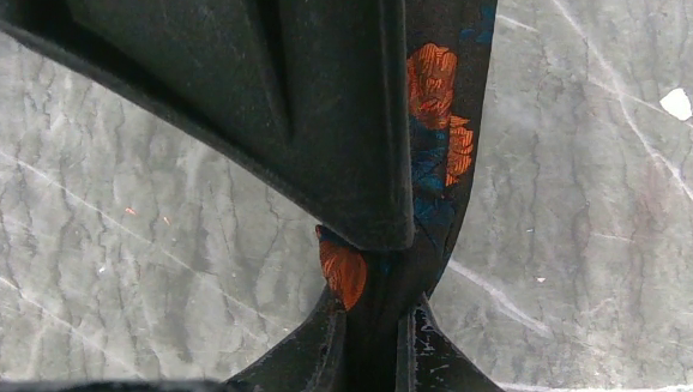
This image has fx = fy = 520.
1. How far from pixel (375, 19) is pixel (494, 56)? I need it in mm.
approx. 92 mm
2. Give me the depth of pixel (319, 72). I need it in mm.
approx. 90 mm
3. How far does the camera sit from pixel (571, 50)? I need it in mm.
approx. 159 mm
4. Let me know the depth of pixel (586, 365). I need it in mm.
approx. 142 mm
